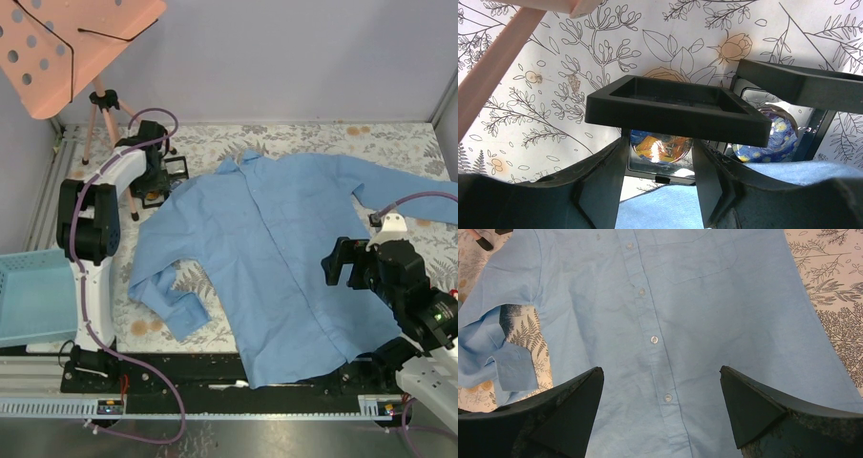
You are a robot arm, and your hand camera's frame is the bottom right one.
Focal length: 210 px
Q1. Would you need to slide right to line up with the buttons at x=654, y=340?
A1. nope

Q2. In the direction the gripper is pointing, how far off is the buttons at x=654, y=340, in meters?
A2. 0.134m

